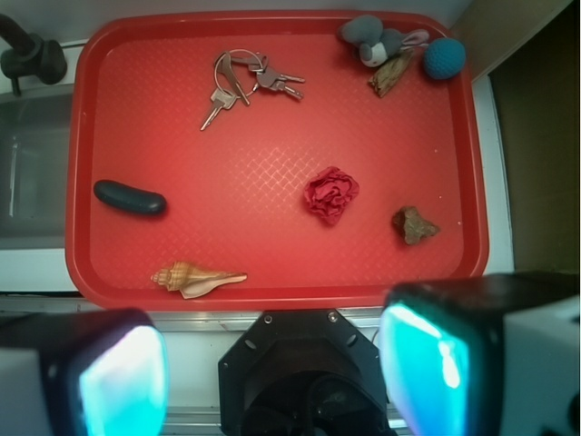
Query: the depth at the rock? Answer in a sentence.
Result: The camera is 0.267 m from the rock.
Query: Quick one: depth of the spot at pixel (418, 230)? Answer in a sentence.
Result: It's 0.266 m away.
Query: Distance of the spot at pixel (52, 18) from the lens? Tell me briefly.
Result: Around 0.283 m.
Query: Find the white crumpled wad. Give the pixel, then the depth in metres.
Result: I'd need a view that shows the white crumpled wad, and this one doesn't.
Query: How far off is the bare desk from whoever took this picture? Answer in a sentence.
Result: This photo doesn't show any bare desk.
Query: At which pixel can you see a red tray, and how far away, in metres?
Result: (271, 295), 0.278 m
